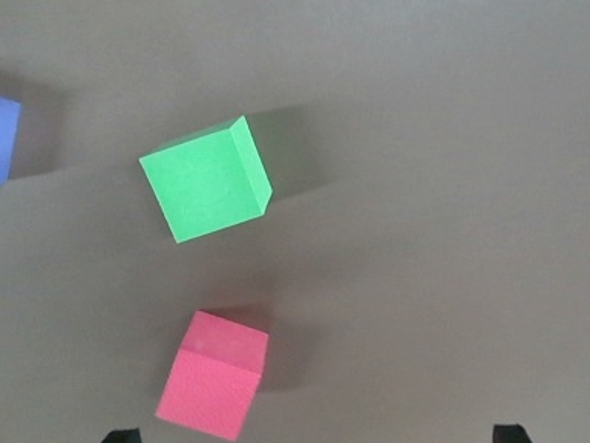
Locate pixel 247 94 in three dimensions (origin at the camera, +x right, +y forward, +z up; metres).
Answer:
(-0.033, 0.423, 0.089)

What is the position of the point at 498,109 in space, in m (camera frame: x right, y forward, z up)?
(0.147, 0.414, 0.081)

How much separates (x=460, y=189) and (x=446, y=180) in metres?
0.01

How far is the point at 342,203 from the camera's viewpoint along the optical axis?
44.2 centimetres

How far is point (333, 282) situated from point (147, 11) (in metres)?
0.23

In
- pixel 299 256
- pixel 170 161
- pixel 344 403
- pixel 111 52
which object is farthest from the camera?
pixel 344 403

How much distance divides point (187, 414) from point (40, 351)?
0.14 meters

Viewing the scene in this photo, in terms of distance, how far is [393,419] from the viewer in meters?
0.50

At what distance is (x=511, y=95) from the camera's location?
41.1 cm

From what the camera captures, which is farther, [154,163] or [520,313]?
[520,313]

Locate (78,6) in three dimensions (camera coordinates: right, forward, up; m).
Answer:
(-0.144, 0.413, 0.144)

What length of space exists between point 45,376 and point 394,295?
290mm

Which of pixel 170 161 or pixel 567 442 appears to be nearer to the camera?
pixel 170 161

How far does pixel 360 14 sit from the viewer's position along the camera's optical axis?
402 mm

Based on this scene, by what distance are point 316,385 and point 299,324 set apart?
0.06 meters

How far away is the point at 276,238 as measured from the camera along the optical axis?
17.86 inches

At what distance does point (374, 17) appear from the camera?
40.2 cm

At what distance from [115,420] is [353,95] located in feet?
1.08

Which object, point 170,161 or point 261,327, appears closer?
point 170,161

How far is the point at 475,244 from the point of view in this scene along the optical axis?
0.45 m

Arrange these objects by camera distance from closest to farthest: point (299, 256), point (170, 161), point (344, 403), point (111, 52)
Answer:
point (170, 161), point (111, 52), point (299, 256), point (344, 403)

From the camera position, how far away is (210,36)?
0.41 m

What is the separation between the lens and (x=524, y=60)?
0.40 metres
